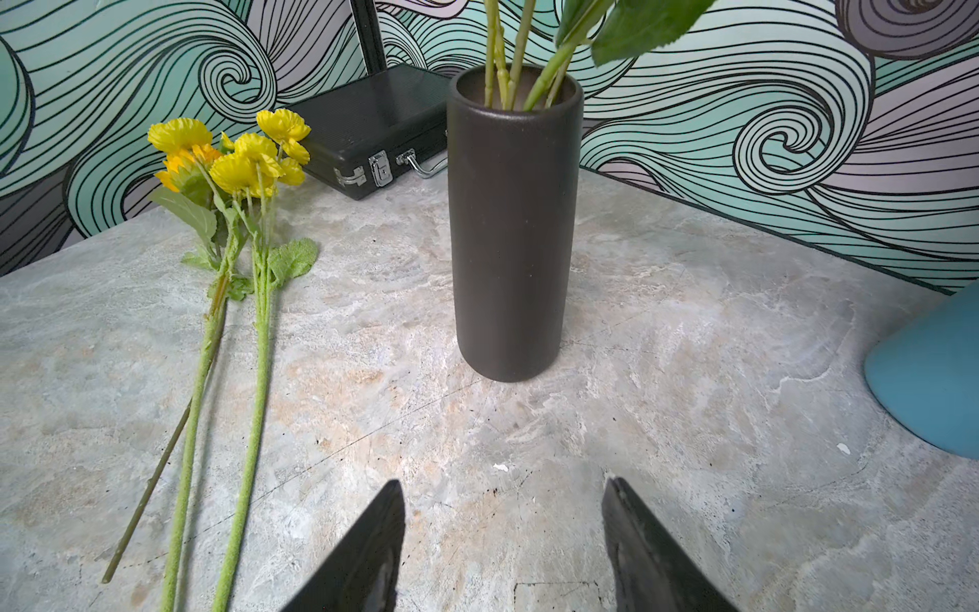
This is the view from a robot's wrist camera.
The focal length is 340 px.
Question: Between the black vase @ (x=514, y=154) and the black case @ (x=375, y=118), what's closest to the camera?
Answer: The black vase.

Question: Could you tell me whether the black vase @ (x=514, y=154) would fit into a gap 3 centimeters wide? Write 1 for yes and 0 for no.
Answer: 0

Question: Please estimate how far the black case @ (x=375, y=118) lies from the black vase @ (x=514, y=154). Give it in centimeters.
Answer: 44.1 centimeters.

